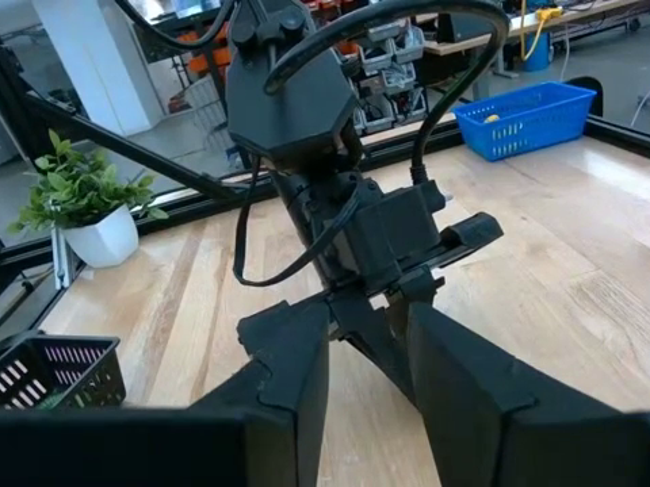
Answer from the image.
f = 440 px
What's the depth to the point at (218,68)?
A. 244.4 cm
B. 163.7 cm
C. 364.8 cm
A
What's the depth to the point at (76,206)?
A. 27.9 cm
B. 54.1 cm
B
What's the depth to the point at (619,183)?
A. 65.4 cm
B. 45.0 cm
B
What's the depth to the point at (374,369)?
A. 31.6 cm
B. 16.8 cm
A
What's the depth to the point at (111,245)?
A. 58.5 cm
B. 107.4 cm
A
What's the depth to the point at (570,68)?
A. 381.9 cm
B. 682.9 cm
A
